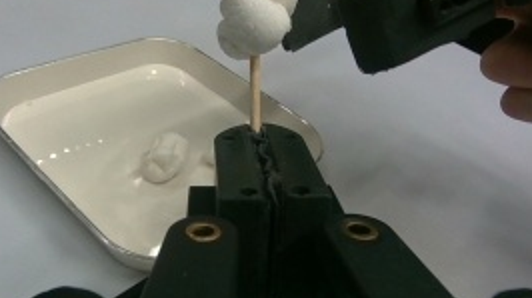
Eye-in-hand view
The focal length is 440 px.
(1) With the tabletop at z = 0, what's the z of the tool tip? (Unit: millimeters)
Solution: 91
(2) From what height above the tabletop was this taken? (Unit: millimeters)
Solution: 166
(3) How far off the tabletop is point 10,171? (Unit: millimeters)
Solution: 0
